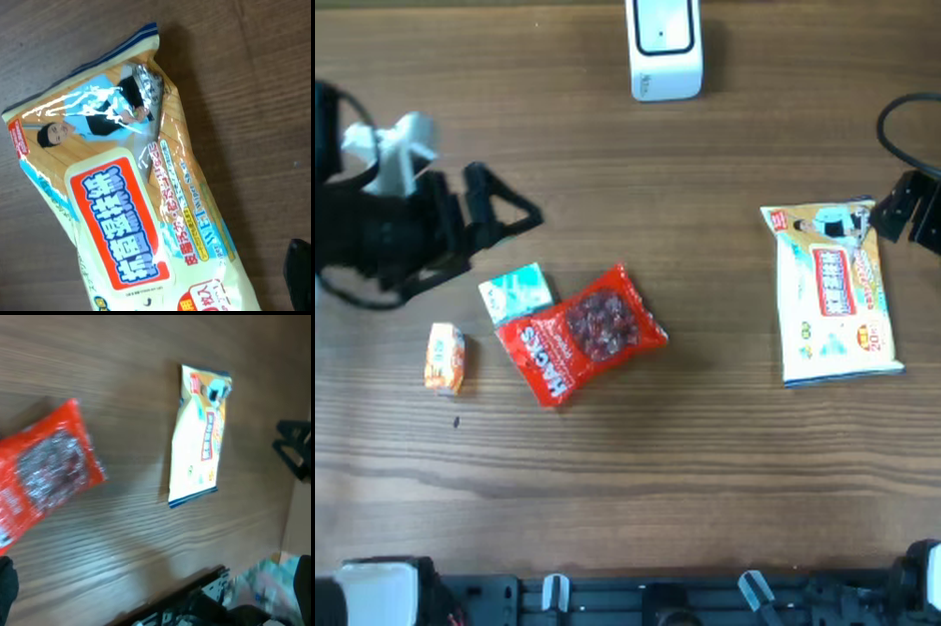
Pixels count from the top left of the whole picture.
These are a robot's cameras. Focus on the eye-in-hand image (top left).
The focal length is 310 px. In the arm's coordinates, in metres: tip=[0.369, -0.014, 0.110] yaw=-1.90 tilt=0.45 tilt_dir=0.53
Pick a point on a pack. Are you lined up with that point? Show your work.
Pack: at (133, 189)
Spot straight below the gripper: (194, 178)
Error right in the picture ≈ -0.038 m
Error up in the picture ≈ -0.011 m
Picture right, in the arm's axes = (cos(yaw), sin(yaw)) = (cos(-1.90), sin(-1.90)) = (-0.323, -0.946)
Picture up, in the arm's axes = (-sin(yaw), cos(yaw)) = (0.946, -0.323)
Move = error right * picture right + error up * picture up = -0.038 * (-0.323, -0.946) + (-0.011) * (0.946, -0.323) = (0.002, 0.040) m
Target = tip + move = (0.369, -0.014) + (0.002, 0.040) = (0.371, 0.026) m
Distance to move = sqrt(0.002^2 + 0.040^2) = 0.040 m
Lined up (within 0.02 m)? 0.040 >= 0.02, so no
